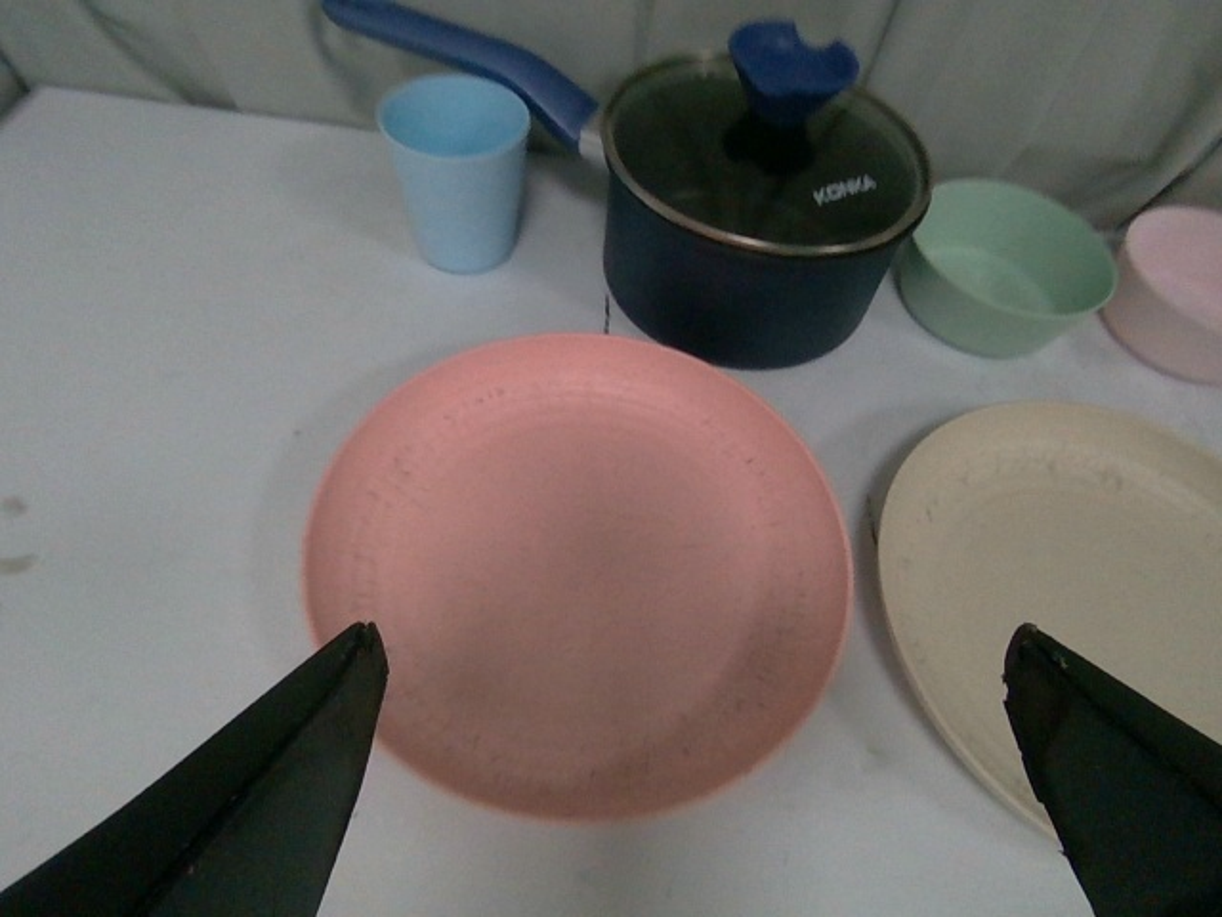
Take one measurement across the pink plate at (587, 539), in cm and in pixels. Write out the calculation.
Real size: about 21.8 cm
Edges: (447, 359), (717, 787)
Apparent size = sqrt((717 - 447)^2 + (787 - 359)^2) = 506 px
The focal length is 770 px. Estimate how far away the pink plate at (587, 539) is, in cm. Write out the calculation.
Distance from the camera = focal length * real size / apparent size = 770 * 21.8 / 506 = 33.2 cm
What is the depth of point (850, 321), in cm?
41.3
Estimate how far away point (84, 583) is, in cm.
31.5
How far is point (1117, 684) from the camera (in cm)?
8.6
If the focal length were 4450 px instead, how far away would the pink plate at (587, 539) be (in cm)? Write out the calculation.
Distance from the camera = focal length * real size / apparent size = 4450 * 21.8 / 506 = 191.7 cm
